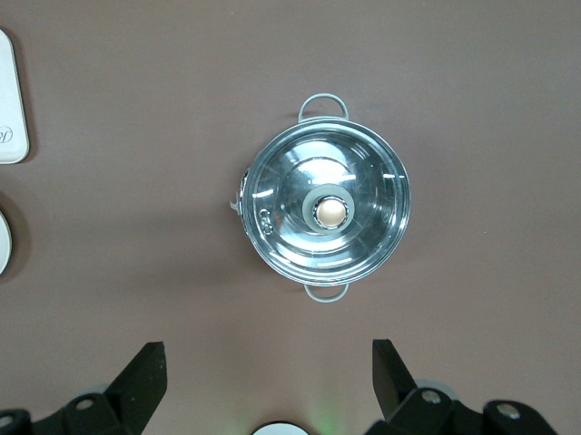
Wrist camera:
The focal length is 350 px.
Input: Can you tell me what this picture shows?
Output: A lidded pot with two loop handles sits on a plain brownish surface, with white objects partly visible at the edges and black gripper fingers at the bottom.
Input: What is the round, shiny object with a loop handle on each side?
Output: It is a lidded cooking pot.
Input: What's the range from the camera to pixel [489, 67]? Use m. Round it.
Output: roughly 0.59 meters
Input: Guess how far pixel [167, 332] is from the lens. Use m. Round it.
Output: roughly 0.67 meters
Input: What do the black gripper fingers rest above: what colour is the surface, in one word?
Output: Brown
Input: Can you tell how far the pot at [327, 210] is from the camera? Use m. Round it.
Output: roughly 0.45 meters
